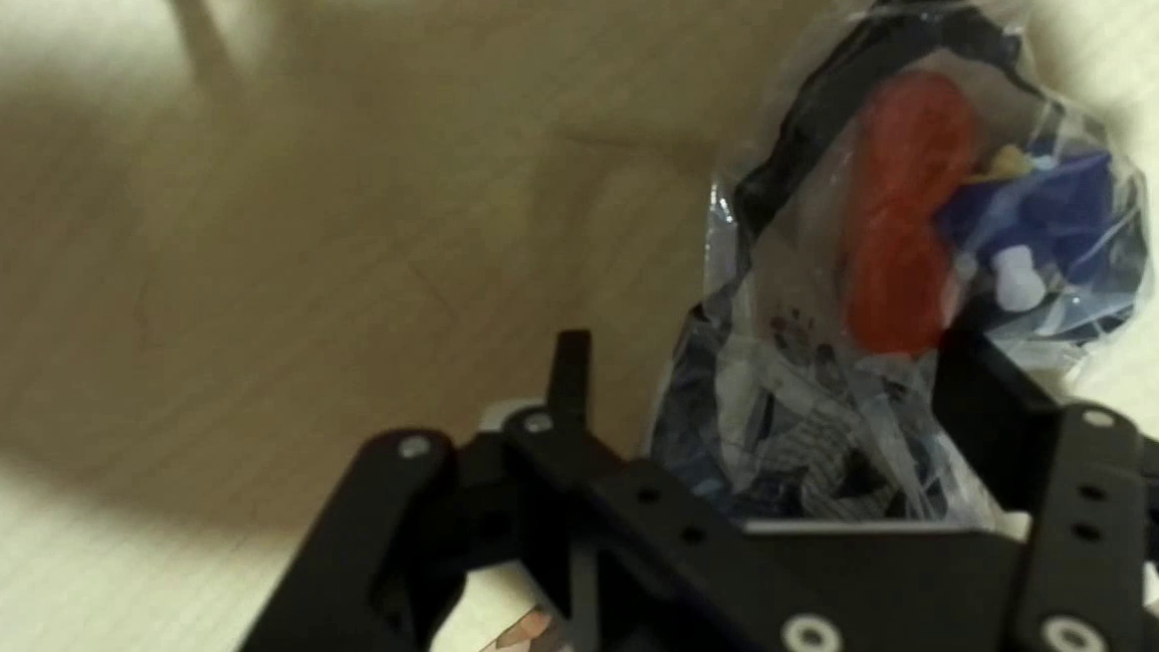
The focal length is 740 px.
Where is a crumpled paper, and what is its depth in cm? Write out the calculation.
Position in the image: (896, 222)
Edge pixels: (882, 353), (929, 73)
Size in pixels = sqrt((929 - 882)^2 + (353 - 73)^2) = 284 px
True size ≈ 5.7 cm
Distance from the camera = focal length * true size / size in pixels = 740 * 5.7 / 284 = 14.9 cm
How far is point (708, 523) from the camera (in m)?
0.09
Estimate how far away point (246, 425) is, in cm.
23.8
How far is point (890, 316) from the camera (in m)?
0.15
